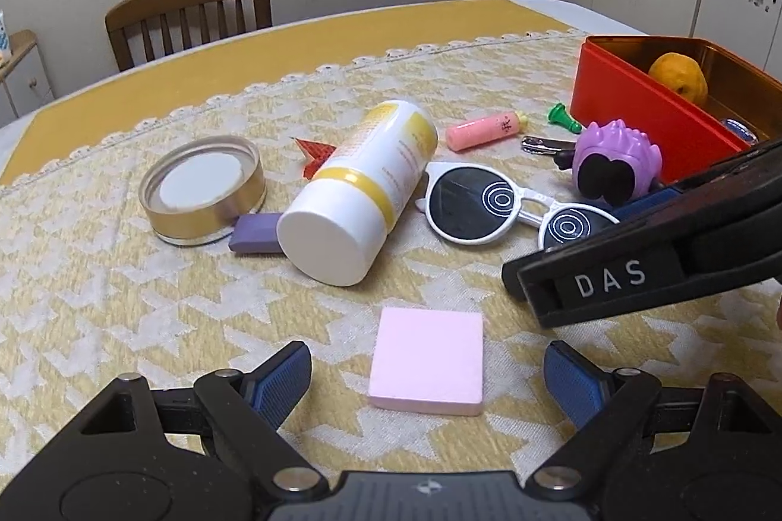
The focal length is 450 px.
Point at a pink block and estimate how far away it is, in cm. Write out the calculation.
Position in the image: (427, 356)
Opposite edges: (373, 358), (482, 364)
Apparent size = sqrt((482 - 373)^2 + (364 - 358)^2) = 109 px
Physical size: about 4.1 cm
Distance = focal length * physical size / apparent size = 450 * 4.1 / 109 = 16.9 cm
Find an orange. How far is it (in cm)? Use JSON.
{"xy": [678, 72], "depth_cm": 28.9}
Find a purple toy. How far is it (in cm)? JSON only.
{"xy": [615, 163], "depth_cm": 21.7}
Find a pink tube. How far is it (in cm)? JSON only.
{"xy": [463, 136], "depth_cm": 27.9}
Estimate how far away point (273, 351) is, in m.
0.18
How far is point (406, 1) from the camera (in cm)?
122.3
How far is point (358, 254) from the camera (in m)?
0.18
